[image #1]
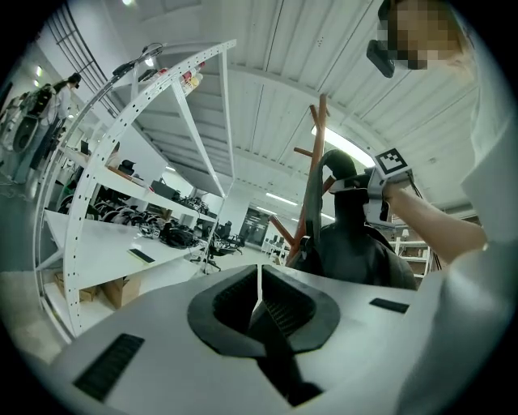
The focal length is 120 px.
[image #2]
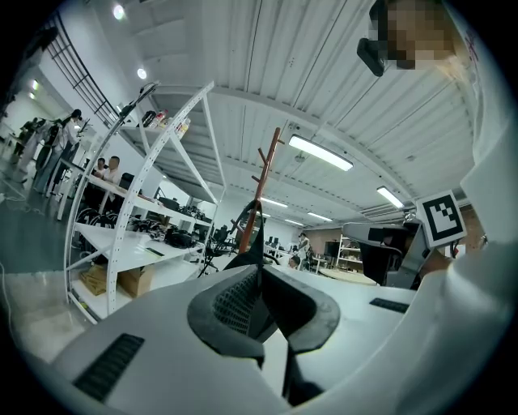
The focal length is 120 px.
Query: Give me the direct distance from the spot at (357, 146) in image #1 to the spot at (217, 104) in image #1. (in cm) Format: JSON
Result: {"result_cm": 177}
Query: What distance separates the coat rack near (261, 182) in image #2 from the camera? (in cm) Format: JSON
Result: {"result_cm": 61}
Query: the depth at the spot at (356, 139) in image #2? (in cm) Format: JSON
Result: {"result_cm": 156}
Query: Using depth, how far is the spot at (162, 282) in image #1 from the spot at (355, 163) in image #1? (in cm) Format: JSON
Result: {"result_cm": 357}
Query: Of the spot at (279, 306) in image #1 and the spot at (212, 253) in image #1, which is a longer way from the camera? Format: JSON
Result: {"result": "spot at (212, 253) in image #1"}
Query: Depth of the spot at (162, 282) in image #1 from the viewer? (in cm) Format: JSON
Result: {"result_cm": 100}
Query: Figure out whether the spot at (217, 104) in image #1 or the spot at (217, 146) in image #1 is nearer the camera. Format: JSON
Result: {"result": "spot at (217, 104) in image #1"}
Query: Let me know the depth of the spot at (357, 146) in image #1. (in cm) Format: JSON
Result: {"result_cm": 132}
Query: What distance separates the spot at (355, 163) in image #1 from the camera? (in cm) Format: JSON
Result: {"result_cm": 198}
